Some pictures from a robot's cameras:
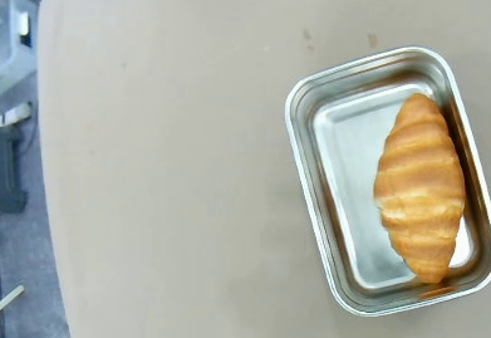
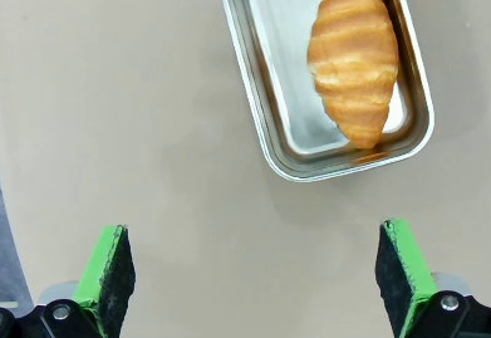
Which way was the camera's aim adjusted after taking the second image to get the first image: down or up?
Up
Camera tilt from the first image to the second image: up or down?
Down
